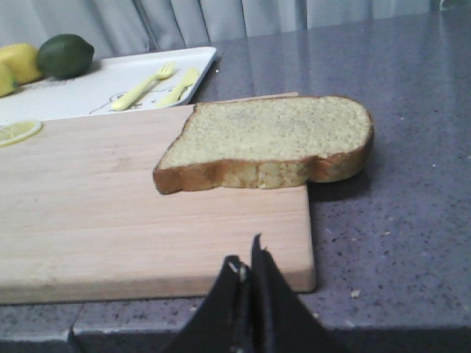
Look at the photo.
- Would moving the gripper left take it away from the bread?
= yes
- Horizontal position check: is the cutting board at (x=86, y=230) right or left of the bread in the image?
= left
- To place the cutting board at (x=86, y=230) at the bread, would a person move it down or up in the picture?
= up
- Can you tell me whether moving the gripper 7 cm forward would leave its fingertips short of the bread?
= yes
